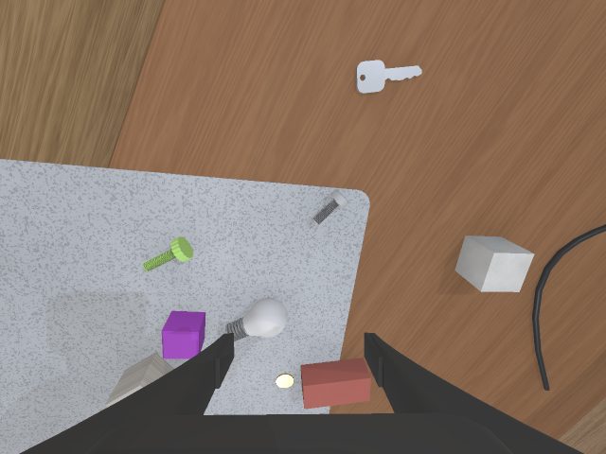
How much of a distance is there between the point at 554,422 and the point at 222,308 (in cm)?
45.8

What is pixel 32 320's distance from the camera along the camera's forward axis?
242 millimetres

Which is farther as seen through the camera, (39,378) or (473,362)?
(473,362)

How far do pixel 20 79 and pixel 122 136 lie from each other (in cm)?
57.5

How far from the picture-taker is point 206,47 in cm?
18.7

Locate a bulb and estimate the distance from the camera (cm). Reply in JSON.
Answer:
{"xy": [260, 320], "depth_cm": 23.1}

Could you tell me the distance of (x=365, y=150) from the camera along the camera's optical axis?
222 mm

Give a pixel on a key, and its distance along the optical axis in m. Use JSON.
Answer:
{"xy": [380, 75], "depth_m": 0.201}

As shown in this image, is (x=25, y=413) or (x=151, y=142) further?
(x=25, y=413)

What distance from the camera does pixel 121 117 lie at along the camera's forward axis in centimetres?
97.3

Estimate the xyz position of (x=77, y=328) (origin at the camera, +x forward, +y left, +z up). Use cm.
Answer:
(24.9, 19.8, -8.9)

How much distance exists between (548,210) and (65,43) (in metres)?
0.89

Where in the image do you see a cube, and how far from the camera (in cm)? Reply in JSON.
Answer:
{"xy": [183, 335], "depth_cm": 22.9}

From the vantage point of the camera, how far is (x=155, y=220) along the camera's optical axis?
22.3 centimetres

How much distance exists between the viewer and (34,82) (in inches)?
22.61

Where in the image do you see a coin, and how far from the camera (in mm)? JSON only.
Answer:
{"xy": [284, 380], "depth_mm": 294}

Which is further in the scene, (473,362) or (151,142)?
(473,362)

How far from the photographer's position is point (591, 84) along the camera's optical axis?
0.22 meters

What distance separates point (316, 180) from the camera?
226 mm

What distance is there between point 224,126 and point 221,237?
87 millimetres

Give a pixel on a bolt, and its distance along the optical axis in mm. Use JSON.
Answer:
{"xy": [331, 205], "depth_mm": 224}

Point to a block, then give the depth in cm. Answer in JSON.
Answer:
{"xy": [335, 383], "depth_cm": 27.1}

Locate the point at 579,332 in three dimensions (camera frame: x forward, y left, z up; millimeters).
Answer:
(319, -311, -119)
